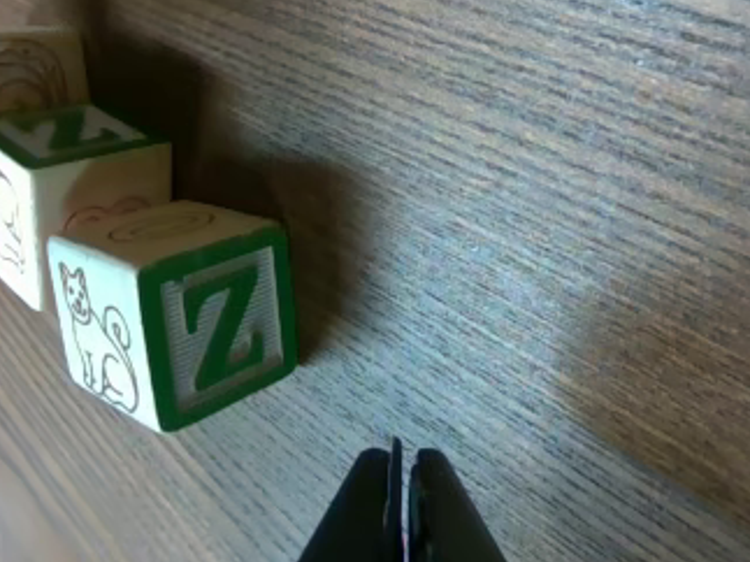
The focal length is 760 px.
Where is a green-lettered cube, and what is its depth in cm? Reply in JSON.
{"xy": [170, 277], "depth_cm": 11.9}
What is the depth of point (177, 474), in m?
0.188
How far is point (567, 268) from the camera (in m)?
0.098
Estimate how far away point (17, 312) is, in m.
0.236
